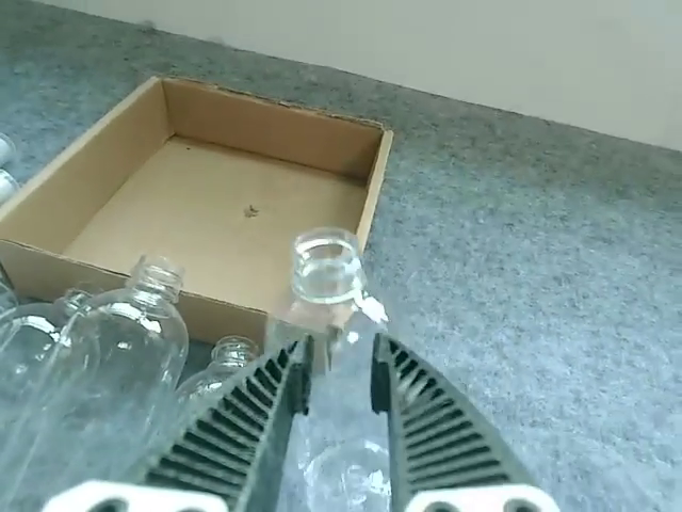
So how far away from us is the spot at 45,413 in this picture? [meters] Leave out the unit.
0.187

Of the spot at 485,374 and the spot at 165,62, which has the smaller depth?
spot at 485,374

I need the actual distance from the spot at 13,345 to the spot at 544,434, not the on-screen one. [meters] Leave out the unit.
0.230

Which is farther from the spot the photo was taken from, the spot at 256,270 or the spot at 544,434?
spot at 256,270

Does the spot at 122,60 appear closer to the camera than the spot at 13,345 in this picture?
no

